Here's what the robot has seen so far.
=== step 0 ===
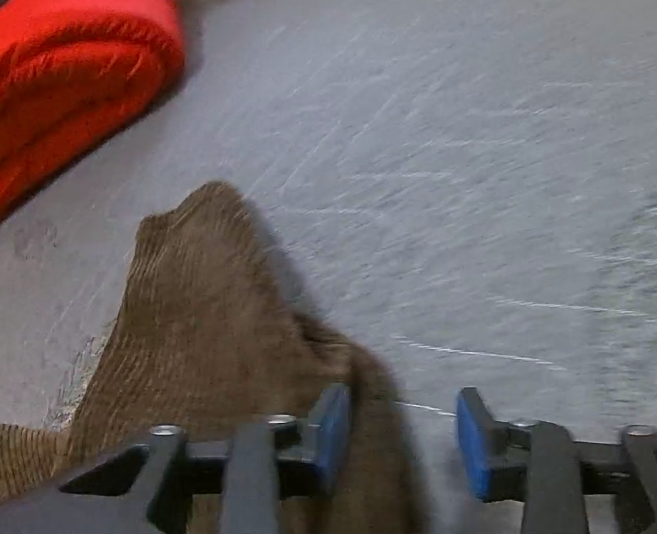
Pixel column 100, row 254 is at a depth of 46.3cm.
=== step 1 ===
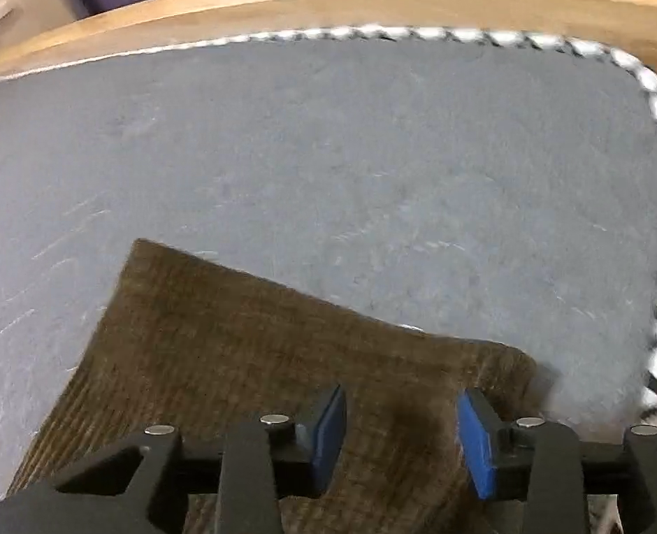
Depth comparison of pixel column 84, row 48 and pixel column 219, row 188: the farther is pixel column 84, row 48.
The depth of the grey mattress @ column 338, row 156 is 33.8cm.
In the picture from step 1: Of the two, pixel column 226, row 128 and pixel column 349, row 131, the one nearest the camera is pixel column 349, row 131.
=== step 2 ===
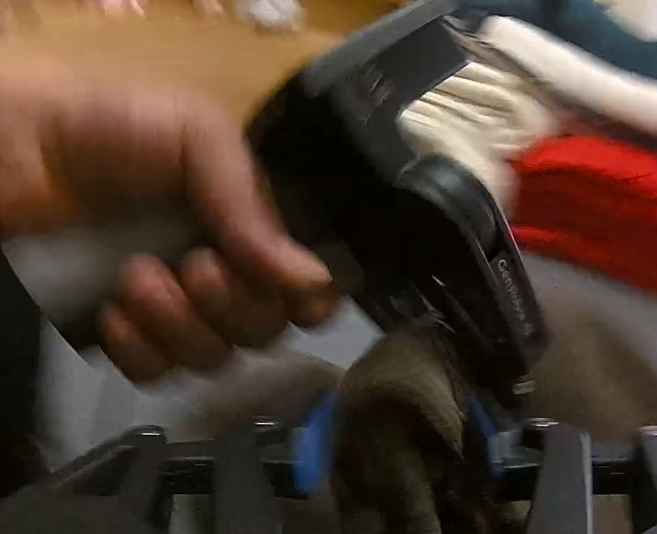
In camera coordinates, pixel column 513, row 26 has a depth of 124.0cm.
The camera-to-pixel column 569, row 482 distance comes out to 7.1cm.
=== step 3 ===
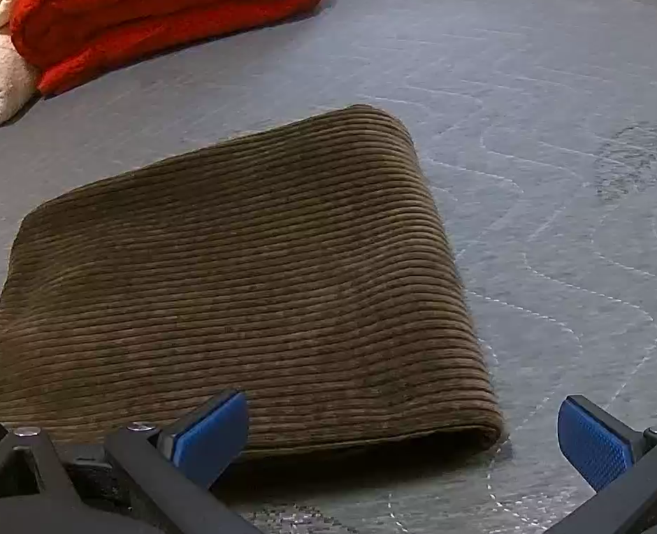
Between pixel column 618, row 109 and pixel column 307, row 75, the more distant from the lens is pixel column 307, row 75.
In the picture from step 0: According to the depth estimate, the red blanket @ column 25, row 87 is 58.7cm from the camera.
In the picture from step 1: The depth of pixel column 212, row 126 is 42.8cm.
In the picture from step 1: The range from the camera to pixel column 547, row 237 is 24.1cm.
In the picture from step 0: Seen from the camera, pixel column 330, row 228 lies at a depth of 33.6cm.
